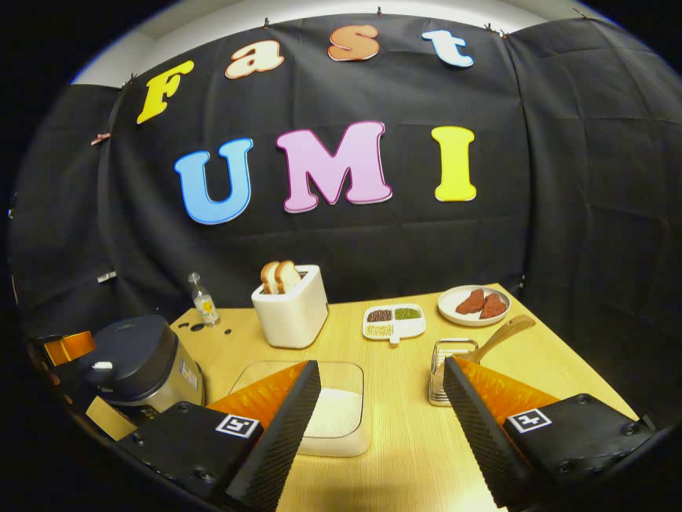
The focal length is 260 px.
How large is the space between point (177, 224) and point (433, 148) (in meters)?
0.95

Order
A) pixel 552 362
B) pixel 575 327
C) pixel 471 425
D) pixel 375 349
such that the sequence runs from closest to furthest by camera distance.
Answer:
pixel 471 425 → pixel 552 362 → pixel 375 349 → pixel 575 327

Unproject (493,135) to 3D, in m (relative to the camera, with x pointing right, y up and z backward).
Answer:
(0.555, 0.523, -0.717)

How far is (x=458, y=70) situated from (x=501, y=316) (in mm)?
1032

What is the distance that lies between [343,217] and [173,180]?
0.64 meters

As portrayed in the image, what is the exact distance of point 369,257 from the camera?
0.84 metres

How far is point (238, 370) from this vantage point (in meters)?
0.52

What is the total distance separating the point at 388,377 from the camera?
0.43m

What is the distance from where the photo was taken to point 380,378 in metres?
0.43

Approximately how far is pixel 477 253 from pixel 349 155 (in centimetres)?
60.1

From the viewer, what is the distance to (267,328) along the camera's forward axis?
0.58 meters

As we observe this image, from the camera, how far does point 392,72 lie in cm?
66.6

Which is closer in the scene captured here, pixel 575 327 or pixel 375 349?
pixel 375 349

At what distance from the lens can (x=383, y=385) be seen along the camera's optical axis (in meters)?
0.41

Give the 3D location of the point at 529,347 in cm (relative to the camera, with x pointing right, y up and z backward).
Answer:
(38.4, -22.4, -38.3)

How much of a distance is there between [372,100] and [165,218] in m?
0.86

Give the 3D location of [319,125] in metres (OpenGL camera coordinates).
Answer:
(-0.088, 0.483, -0.722)

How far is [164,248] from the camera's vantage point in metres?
0.76

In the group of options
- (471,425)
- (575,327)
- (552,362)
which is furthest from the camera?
(575,327)

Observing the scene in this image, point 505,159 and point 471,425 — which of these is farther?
point 505,159

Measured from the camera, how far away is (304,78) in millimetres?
670

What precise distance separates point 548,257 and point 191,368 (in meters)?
1.19

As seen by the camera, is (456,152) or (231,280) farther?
(231,280)
